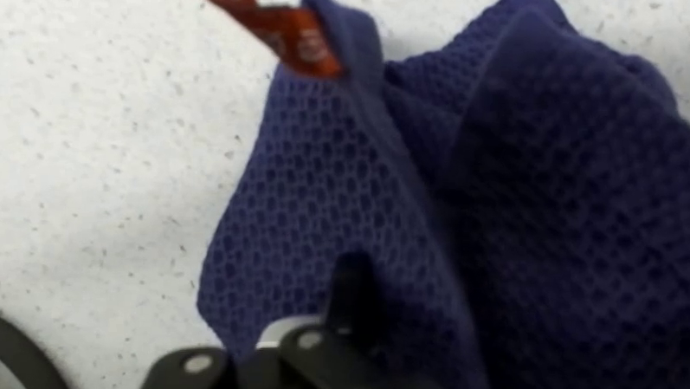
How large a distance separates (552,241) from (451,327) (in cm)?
2.8

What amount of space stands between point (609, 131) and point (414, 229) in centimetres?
4.5

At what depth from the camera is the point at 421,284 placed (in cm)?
13.6

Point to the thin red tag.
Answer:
(293, 37)

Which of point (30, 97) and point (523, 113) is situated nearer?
point (523, 113)

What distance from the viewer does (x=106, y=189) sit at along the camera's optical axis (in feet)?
0.792

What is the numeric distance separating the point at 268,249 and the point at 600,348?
83 millimetres

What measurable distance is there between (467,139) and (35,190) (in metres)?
0.186

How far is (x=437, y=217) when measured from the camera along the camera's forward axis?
0.453 ft

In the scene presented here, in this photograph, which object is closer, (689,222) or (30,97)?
(689,222)

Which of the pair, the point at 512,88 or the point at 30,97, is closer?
the point at 512,88

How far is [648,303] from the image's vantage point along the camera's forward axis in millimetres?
115

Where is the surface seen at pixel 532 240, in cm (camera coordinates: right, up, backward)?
(3.9, -1.0, -12.9)

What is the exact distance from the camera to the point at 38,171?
0.819 ft

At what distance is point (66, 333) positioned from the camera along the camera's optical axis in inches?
10.90

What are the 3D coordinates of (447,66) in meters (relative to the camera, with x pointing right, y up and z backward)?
(0.025, 0.032, -0.154)

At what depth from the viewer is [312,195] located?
0.152 metres

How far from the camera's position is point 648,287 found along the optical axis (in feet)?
0.378
